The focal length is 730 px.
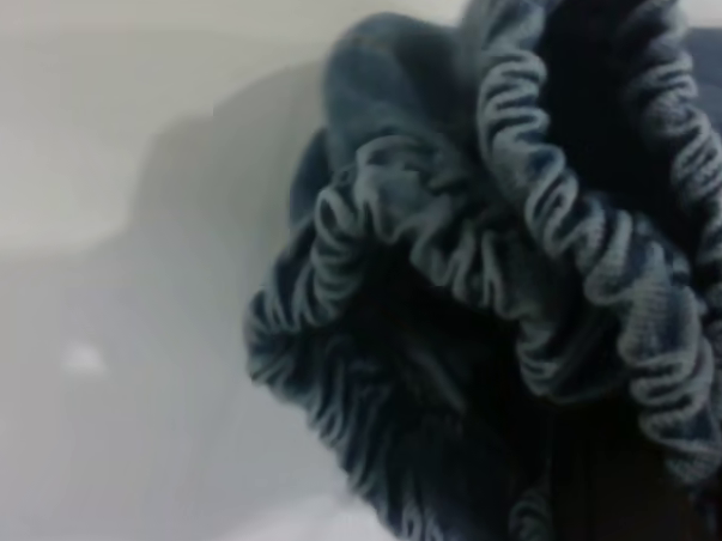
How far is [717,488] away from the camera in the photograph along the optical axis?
0.338 feet

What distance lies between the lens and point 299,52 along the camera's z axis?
0.283m

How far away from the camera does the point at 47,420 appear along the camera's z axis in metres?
0.237

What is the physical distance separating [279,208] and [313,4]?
8.4 centimetres

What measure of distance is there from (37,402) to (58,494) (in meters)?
0.030

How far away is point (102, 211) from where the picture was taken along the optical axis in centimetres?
25.0

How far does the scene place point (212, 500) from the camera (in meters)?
0.254

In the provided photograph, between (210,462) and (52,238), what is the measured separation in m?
0.092

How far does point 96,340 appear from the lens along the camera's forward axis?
24.4 cm

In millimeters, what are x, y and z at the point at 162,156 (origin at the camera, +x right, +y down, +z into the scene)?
(-69, -40, 258)

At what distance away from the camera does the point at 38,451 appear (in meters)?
0.235

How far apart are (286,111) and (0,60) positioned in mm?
96

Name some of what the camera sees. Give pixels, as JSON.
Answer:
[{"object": "gathered elastic waistband", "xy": [546, 291]}]

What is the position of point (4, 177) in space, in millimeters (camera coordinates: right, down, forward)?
(-114, -30, 240)

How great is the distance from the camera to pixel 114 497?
0.243 metres
